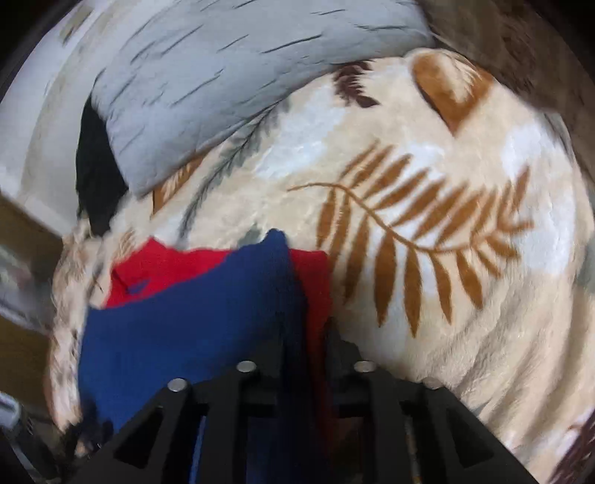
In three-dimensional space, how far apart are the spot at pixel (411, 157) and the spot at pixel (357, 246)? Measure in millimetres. 82
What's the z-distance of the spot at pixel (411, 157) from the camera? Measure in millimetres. 141
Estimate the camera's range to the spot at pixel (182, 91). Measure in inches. 8
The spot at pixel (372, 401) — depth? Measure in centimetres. 6
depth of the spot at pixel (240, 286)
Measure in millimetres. 130
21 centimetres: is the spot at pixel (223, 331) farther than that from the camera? no
